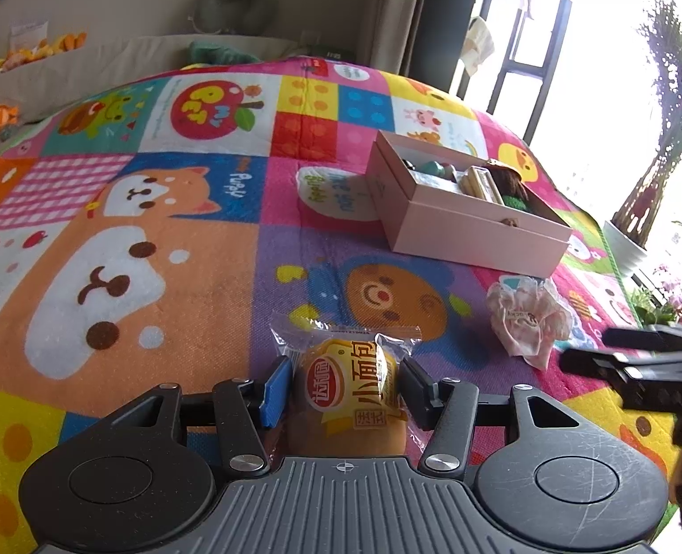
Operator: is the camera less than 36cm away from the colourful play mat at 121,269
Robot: Yes
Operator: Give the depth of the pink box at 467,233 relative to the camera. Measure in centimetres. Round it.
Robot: About 28cm
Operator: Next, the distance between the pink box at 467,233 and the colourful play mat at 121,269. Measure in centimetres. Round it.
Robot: About 29cm
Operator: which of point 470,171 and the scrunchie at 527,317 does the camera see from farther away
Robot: Point 470,171
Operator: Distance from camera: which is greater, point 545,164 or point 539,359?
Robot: Point 545,164
